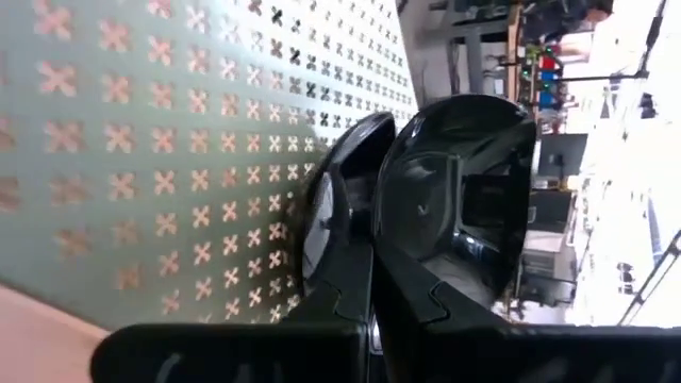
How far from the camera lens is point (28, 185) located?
0.07 m

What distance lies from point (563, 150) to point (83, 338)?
4.52 m

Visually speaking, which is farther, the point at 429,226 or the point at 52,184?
the point at 429,226

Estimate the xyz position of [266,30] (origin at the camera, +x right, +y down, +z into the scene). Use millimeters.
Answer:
(-26, -56, 117)

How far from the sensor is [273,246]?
13.1 centimetres

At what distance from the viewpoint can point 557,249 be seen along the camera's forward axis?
13.605ft

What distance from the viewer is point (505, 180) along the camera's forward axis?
13.4cm

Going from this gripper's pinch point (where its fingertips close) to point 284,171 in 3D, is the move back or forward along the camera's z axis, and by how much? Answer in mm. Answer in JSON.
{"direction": "forward", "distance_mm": 23}

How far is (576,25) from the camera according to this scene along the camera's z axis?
2942 mm

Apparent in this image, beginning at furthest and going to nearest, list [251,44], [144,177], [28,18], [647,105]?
[647,105] → [251,44] → [144,177] → [28,18]

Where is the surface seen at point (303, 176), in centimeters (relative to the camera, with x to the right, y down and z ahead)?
(-1.6, -0.8, 14.4)

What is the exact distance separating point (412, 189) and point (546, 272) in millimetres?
4880

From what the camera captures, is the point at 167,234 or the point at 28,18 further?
the point at 167,234

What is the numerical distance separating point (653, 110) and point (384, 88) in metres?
4.54

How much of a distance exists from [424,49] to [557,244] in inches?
112.73

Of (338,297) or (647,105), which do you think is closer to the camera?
(338,297)

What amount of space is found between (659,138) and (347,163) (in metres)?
4.60

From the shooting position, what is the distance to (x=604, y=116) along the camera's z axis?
3685mm

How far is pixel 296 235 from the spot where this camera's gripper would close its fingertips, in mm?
36

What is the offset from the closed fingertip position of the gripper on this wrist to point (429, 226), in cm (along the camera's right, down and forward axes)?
(2.2, -0.7, 2.0)

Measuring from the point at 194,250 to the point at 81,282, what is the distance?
2.9 cm

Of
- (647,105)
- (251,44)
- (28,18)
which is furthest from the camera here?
(647,105)

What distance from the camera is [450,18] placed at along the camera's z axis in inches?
131.75

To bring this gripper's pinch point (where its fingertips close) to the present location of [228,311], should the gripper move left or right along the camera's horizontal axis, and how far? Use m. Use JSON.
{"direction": "left", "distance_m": 0.048}

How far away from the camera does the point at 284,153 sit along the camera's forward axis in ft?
0.43

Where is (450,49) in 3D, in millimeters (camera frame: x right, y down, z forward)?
(1093, -1472, 3477)

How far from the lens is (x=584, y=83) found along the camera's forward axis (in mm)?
3669
